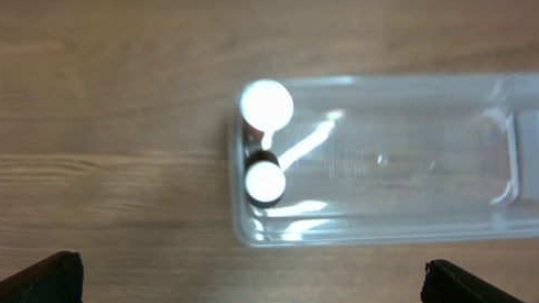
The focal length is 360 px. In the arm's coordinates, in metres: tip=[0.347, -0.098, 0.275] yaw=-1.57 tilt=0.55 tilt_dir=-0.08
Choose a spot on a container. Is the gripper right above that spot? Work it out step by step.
Container: pixel (440, 158)
Going straight down, the gripper lands at: (235, 202)
Error right in the image ≈ 0.223 m
Error up in the image ≈ 0.050 m
Image right, in the arm's axes = (cos(yaw), sin(yaw)) = (cos(-1.57), sin(-1.57)) = (0.001, -1.000)
Image up, in the arm's axes = (-sin(yaw), cos(yaw)) = (1.000, 0.001)
Move = error right × image right + error up × image up = 0.223 × (0.001, -1.000) + 0.050 × (1.000, 0.001) = (0.050, -0.223) m
New position = tip + move = (0.347, -0.098) + (0.050, -0.223) = (0.397, -0.321) m
Length of the move = √(0.050² + (-0.223)²) = 0.229 m
Lined up (within 0.02 m)? 0.229 ≥ 0.02, so no
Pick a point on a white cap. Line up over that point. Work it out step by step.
White cap: pixel (266, 98)
Going straight down, the gripper lands at: (235, 202)
Error right in the image ≈ 0.018 m
Error up in the image ≈ 0.079 m
Image right, in the arm's axes = (cos(yaw), sin(yaw)) = (cos(-1.57), sin(-1.57)) = (0.001, -1.000)
Image up, in the arm's axes = (-sin(yaw), cos(yaw)) = (1.000, 0.001)
Move = error right × image right + error up × image up = 0.018 × (0.001, -1.000) + 0.079 × (1.000, 0.001) = (0.079, -0.018) m
New position = tip + move = (0.347, -0.098) + (0.079, -0.018) = (0.426, -0.116) m
Length of the move = √(0.079² + (-0.018)²) = 0.081 m
Lined up already (within 0.02 m)? 0.081 ≥ 0.02, so no
